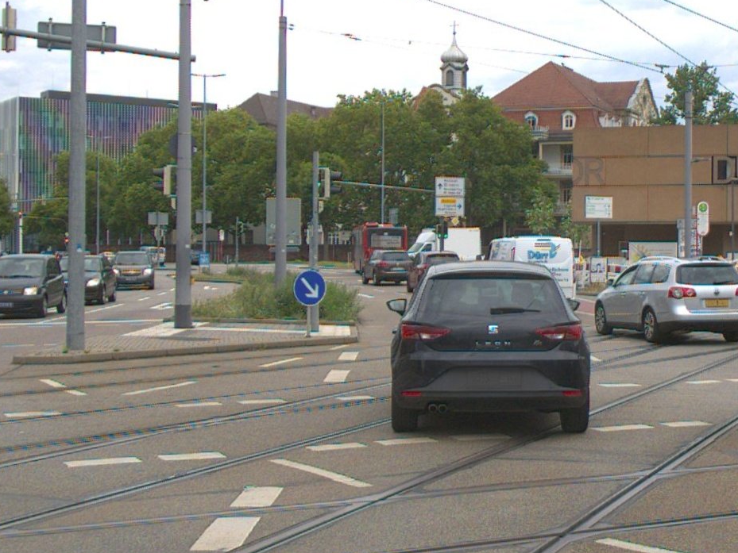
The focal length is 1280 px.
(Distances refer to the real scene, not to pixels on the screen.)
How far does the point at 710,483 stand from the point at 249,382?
25.9 ft

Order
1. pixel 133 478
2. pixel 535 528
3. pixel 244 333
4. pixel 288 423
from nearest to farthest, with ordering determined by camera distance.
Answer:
pixel 535 528
pixel 133 478
pixel 288 423
pixel 244 333

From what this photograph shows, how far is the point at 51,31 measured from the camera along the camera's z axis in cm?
2673

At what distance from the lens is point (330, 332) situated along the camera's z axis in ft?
82.9

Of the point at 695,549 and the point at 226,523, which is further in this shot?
the point at 226,523

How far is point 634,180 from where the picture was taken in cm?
6412

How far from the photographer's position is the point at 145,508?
7993mm

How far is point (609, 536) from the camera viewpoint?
6.86 meters

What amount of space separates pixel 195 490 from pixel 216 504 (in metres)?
0.51

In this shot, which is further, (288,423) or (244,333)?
(244,333)

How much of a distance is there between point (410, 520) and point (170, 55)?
2053 centimetres

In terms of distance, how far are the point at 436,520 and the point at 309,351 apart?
40.8 feet

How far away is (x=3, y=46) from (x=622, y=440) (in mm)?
19645

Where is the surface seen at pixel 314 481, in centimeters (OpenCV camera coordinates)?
(-36, 133, 887)

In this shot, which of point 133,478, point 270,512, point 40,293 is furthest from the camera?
point 40,293

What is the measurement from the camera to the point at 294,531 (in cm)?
715

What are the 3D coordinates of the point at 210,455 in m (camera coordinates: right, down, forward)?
(-1.18, 1.28, 9.93)

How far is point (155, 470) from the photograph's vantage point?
9282 mm

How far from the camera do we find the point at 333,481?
887 cm

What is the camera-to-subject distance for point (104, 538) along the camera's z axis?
23.8ft

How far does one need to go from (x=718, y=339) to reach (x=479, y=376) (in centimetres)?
1333

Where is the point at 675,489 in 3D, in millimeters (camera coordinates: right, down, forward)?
(2012, 1339, 8300)

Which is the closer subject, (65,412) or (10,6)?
(65,412)
